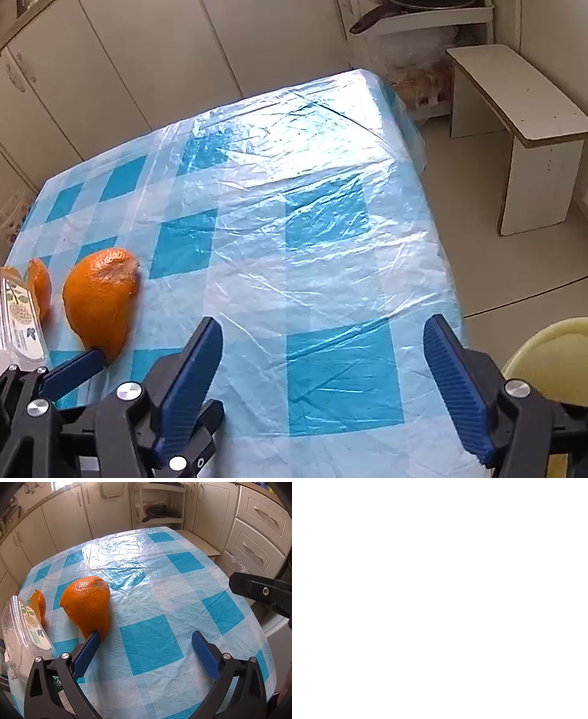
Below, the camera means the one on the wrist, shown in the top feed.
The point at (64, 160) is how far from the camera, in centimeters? 119.6 cm.
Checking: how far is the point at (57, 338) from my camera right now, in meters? Estimated at 0.239 m.
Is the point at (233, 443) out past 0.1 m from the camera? yes
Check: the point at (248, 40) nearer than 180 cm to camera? yes
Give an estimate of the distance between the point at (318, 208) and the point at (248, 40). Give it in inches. I'd say 35.5 in.
